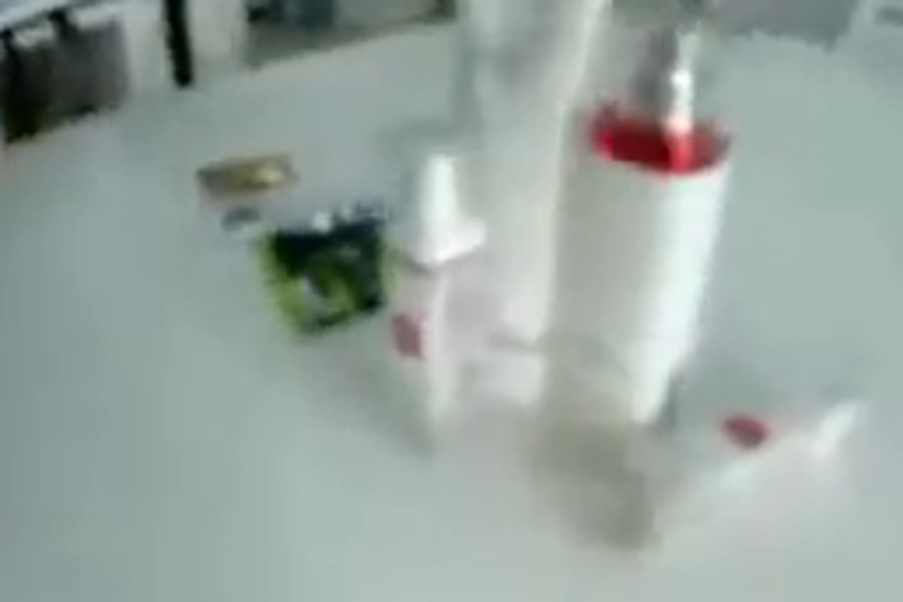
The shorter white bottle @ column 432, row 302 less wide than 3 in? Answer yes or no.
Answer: yes
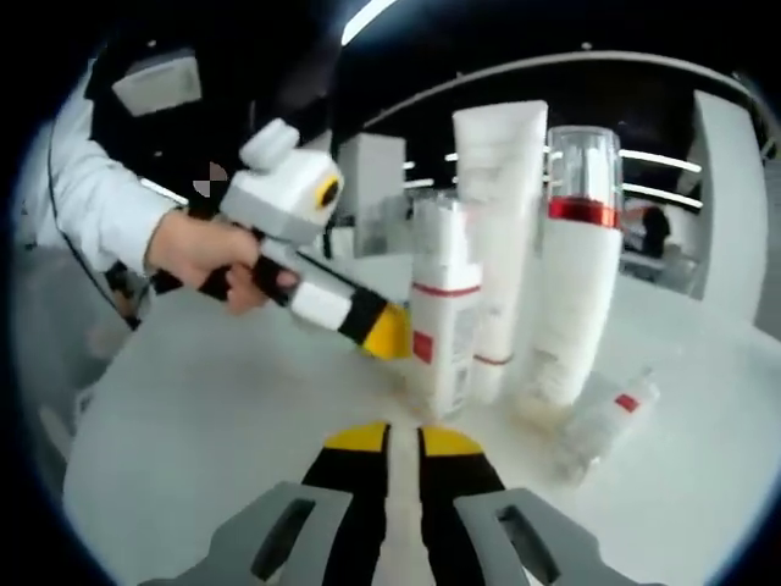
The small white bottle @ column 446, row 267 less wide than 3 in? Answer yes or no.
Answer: yes
